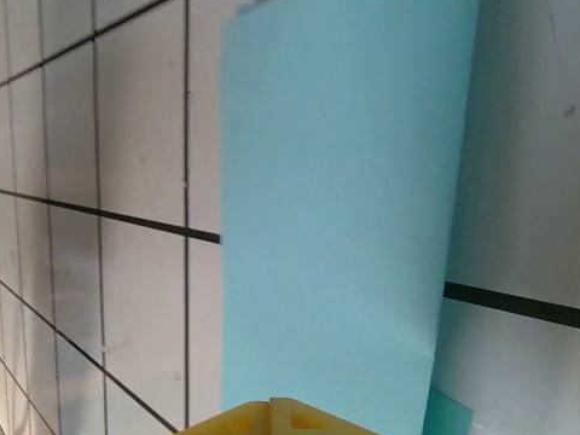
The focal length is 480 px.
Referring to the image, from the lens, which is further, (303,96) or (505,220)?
(303,96)

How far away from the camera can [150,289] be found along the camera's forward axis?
235 millimetres

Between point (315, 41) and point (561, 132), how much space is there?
0.246ft

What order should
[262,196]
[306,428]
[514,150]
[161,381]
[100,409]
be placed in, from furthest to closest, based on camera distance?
[100,409] → [161,381] → [262,196] → [514,150] → [306,428]

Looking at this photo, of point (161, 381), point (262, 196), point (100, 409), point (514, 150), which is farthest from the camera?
point (100, 409)

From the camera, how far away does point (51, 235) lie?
1.148ft

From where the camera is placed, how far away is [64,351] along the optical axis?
1.137 ft

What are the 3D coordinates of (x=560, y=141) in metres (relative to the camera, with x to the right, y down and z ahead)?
(0.054, -0.015, 0.100)

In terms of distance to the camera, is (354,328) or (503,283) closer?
(503,283)

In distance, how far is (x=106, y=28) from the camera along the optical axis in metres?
0.26

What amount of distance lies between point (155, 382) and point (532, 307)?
0.19 metres

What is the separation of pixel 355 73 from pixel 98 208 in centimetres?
19.7

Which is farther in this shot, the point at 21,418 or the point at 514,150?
the point at 21,418

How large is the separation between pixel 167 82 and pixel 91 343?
18.7 cm

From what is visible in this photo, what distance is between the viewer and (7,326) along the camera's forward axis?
1.600 feet

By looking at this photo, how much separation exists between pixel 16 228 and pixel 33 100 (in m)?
0.13

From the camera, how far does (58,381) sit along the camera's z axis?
14.28 inches

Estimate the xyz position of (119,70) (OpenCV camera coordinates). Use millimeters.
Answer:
(-89, -76, 248)

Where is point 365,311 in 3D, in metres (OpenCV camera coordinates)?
(0.022, 0.027, 0.137)

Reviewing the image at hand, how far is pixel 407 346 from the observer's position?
127mm

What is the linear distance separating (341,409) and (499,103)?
9.6 cm

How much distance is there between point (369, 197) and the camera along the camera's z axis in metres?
0.14

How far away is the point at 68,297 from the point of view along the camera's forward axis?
33.1 centimetres
